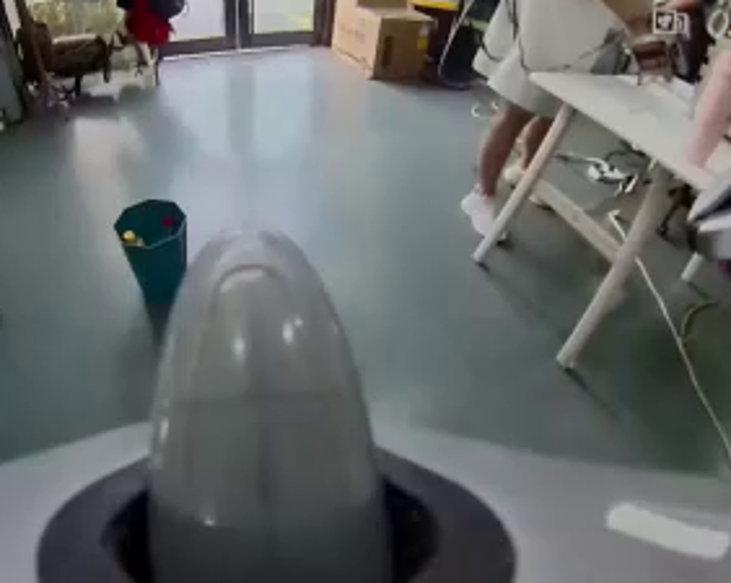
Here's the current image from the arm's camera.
- estimated depth of the trash can at (151, 250): 0.96 metres.
- nearer item, the surface at (364, 9) vs the surface at (29, 366): The surface at (29, 366).
- further back: the surface at (327, 185) or the surface at (511, 348): The surface at (327, 185).
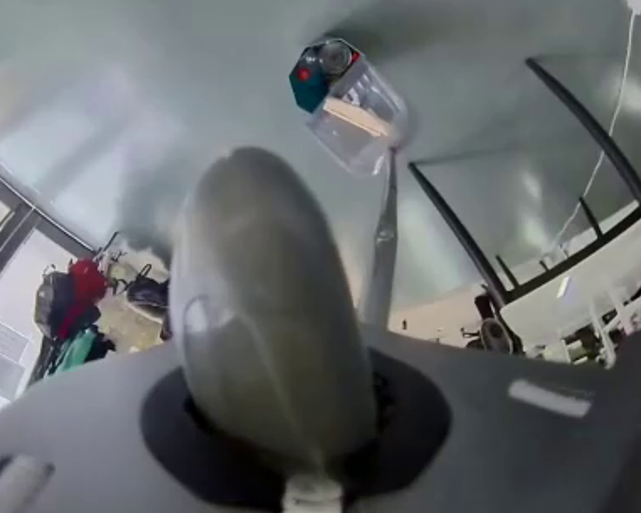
- estimated depth of the surface at (293, 128): 0.91 metres.
- nearer item, the surface at (468, 269) vs the surface at (120, 276): The surface at (120, 276).
- further back: the surface at (221, 130) or the surface at (74, 315): The surface at (74, 315).
